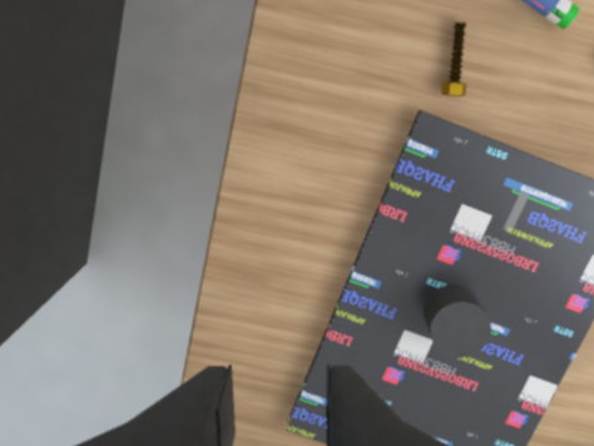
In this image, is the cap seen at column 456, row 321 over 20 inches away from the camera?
no

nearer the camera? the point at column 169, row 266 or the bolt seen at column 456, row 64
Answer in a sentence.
Of the point at column 169, row 266 and the bolt seen at column 456, row 64, the one in front from the camera's view is the bolt seen at column 456, row 64.

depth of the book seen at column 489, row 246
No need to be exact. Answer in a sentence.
Measured from the camera, the book seen at column 489, row 246 is 16 inches away.

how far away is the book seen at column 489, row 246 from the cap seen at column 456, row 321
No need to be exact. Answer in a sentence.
The straight-line distance between the cap seen at column 456, row 321 and the book seen at column 489, row 246 is 2 inches.

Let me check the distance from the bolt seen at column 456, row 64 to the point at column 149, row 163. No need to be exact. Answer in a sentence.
The distance of the bolt seen at column 456, row 64 from the point at column 149, row 163 is about 42 inches.

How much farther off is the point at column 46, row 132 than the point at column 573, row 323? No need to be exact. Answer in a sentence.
The point at column 46, row 132 is farther from the camera than the point at column 573, row 323 by 25 inches.

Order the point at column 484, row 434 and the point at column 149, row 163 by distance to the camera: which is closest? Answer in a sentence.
Between the point at column 484, row 434 and the point at column 149, row 163, the lens is nearest to the point at column 484, row 434.

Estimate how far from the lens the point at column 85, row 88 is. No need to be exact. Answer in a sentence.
Relative to the camera, the point at column 85, row 88 sits at a depth of 47 inches.

